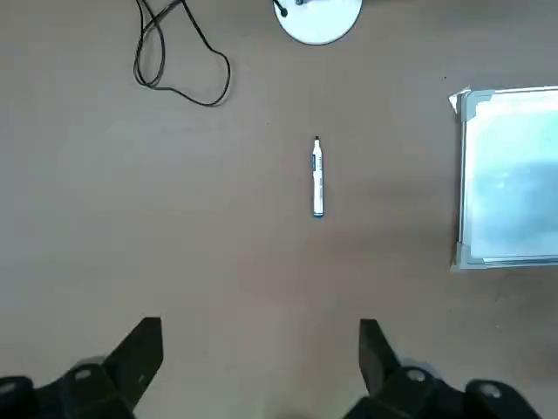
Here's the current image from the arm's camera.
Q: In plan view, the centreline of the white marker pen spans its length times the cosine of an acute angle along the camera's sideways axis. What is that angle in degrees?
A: 89 degrees.
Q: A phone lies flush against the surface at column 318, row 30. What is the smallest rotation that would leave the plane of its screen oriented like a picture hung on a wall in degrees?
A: 82 degrees.
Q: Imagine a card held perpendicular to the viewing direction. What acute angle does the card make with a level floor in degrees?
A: 9 degrees.
